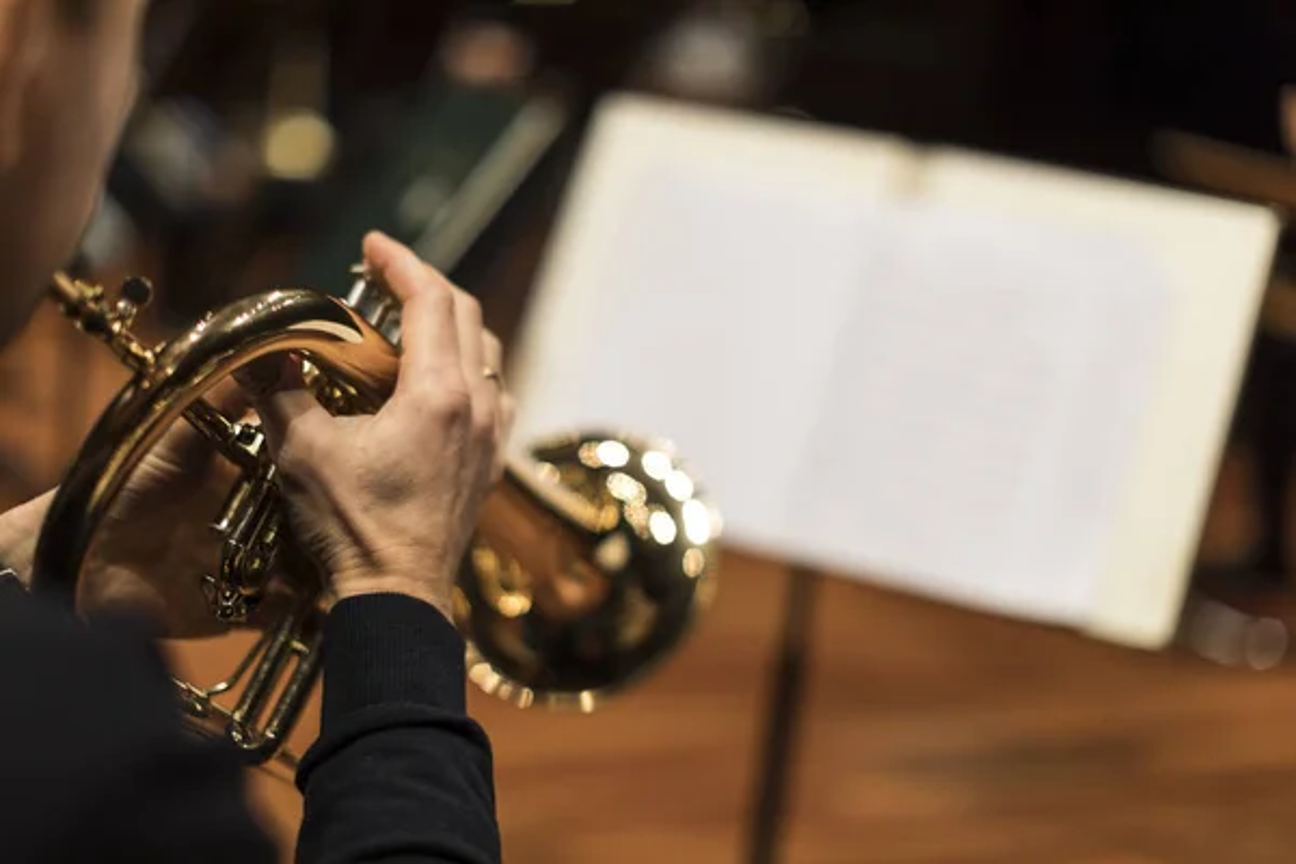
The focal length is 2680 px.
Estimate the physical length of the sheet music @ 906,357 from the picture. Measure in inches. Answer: about 17.7 inches
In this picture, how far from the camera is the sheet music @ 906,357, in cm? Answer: about 173.7 centimeters
